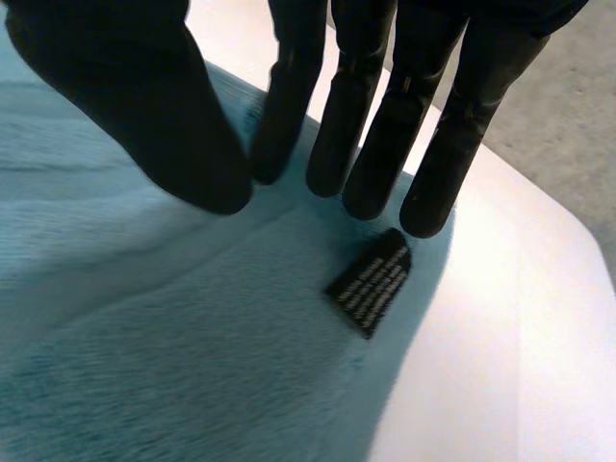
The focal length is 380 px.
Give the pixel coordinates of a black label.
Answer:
[371,280]

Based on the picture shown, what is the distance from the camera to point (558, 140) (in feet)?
1.562

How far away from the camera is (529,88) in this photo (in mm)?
464

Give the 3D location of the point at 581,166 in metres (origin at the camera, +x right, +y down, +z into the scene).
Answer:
(0.354, -0.078, 0.479)

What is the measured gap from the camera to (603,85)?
0.433m

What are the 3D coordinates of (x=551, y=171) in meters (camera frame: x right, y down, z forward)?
(0.325, -0.074, 0.497)

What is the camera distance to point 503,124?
49.5 cm

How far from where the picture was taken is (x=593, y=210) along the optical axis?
0.496m

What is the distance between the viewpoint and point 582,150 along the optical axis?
471 millimetres

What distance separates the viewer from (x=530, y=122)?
1.576 ft

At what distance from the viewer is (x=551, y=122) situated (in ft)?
1.545
